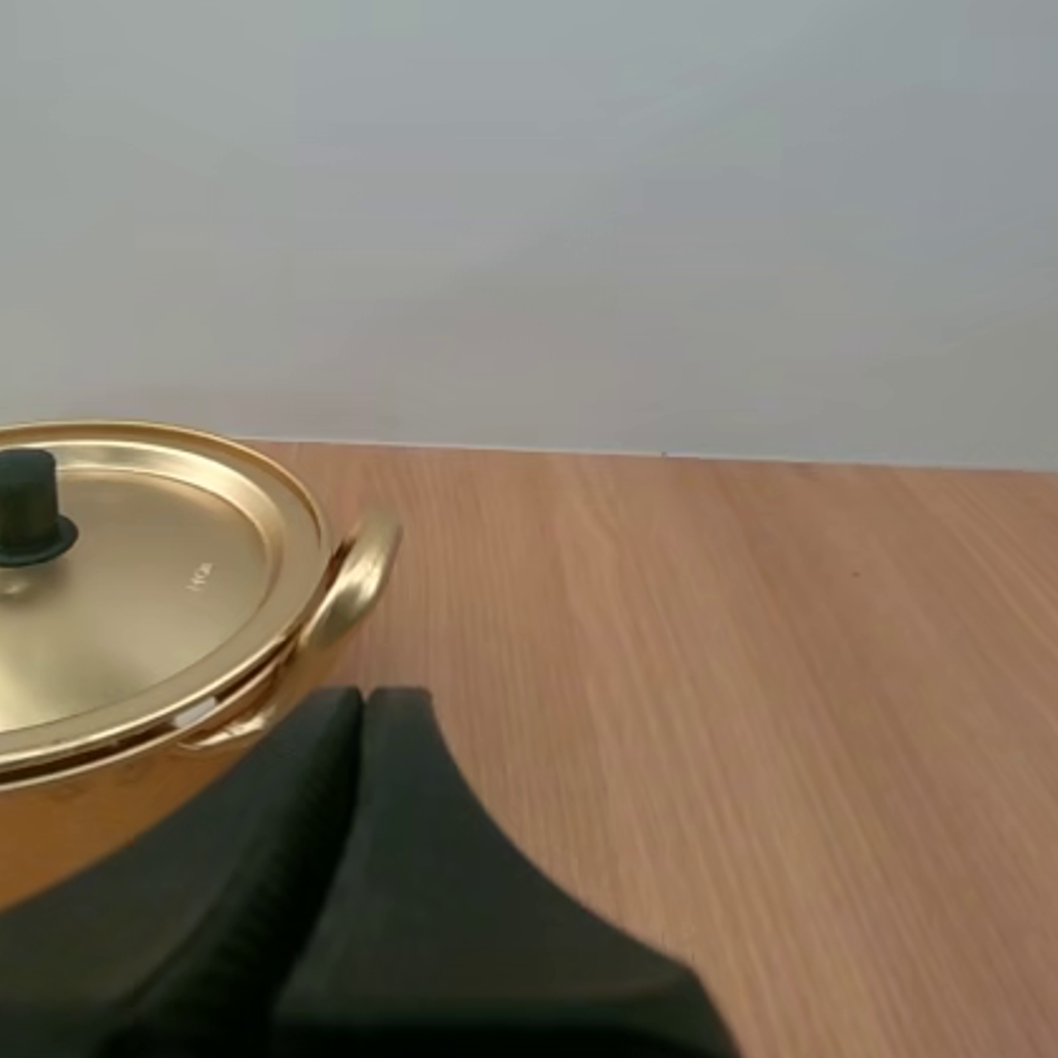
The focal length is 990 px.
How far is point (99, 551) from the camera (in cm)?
27.4
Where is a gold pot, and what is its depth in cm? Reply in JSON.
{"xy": [3, 829], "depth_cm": 22.5}
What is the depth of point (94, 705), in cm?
21.6
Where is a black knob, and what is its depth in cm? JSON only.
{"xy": [16, 508], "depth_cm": 26.0}
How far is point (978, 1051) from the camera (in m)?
0.240
